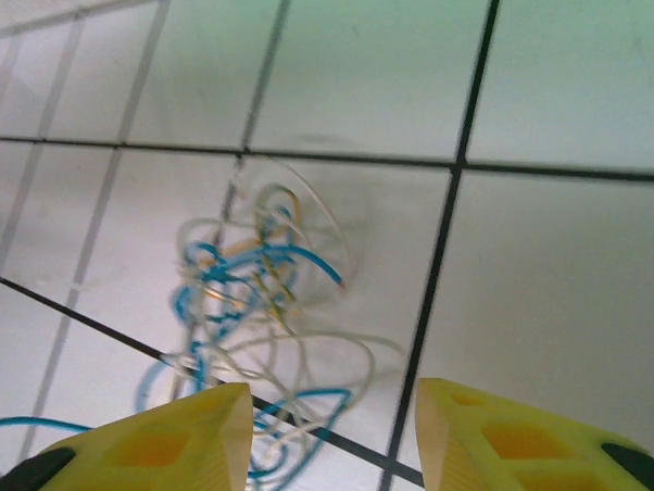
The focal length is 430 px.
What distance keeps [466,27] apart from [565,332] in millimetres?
110

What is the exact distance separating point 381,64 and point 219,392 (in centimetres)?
13.9

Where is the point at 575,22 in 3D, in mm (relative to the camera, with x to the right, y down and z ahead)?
(79, -71, 136)

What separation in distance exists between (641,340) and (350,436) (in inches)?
3.53

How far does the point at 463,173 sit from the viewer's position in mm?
144

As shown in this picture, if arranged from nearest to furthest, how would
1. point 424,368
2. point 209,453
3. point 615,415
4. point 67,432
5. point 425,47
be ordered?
1. point 209,453
2. point 615,415
3. point 424,368
4. point 425,47
5. point 67,432

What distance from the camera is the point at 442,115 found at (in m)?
0.152

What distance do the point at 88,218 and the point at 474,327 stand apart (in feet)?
0.733

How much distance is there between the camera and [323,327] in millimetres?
157

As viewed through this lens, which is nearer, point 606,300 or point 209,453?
point 209,453

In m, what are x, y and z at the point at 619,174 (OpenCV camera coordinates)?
(0.083, -0.020, 0.121)

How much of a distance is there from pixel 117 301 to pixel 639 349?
8.58 inches

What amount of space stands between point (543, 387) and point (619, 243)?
0.147ft

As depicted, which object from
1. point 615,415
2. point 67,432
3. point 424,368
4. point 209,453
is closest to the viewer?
point 209,453

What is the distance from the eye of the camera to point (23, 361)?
9.90 inches

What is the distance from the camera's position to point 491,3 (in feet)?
0.497

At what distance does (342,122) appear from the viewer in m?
0.173

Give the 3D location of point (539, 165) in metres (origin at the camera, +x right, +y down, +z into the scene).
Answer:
(0.065, -0.025, 0.132)

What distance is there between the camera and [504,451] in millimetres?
72

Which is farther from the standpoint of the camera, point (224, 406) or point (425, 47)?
point (425, 47)

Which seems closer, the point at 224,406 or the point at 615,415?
the point at 224,406

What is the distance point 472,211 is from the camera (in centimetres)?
14.0

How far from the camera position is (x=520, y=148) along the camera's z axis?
0.136 metres
